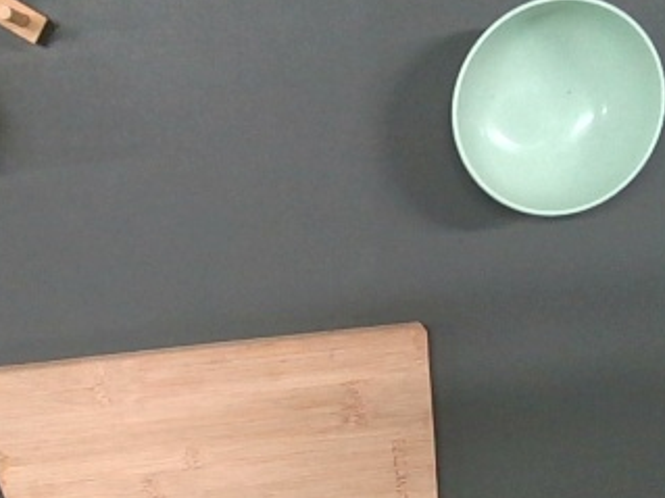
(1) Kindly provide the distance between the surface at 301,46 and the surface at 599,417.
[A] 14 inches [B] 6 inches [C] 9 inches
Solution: [A]
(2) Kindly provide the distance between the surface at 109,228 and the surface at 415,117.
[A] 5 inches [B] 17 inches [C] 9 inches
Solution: [C]
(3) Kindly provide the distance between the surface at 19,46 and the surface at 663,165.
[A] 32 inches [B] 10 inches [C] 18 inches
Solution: [C]
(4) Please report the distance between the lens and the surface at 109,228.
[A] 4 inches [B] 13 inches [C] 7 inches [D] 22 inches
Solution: [D]
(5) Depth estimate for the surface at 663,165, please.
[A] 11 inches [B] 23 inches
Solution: [B]
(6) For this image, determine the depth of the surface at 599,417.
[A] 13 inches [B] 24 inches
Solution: [B]
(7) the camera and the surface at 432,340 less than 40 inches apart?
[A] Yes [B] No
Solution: [A]
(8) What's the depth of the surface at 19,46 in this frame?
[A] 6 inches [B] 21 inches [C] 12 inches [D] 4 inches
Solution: [B]
